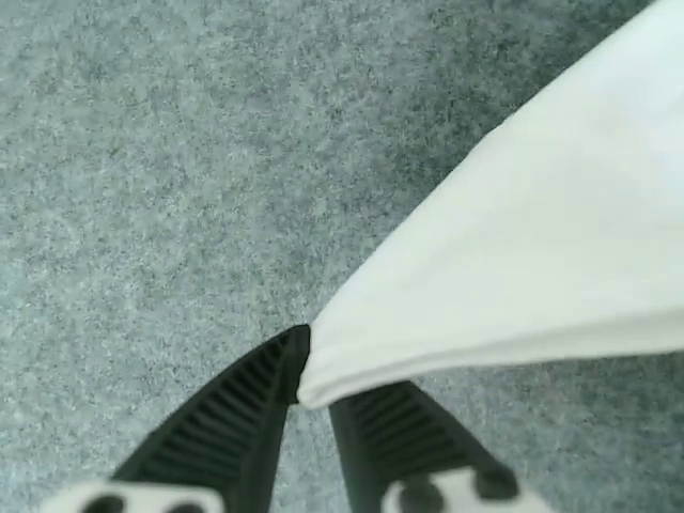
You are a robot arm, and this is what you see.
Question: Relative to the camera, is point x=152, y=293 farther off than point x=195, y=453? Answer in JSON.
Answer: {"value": true}

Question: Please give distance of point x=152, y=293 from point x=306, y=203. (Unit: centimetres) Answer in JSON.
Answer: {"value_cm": 8.3}

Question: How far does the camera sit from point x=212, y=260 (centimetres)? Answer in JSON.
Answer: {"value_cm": 21.6}

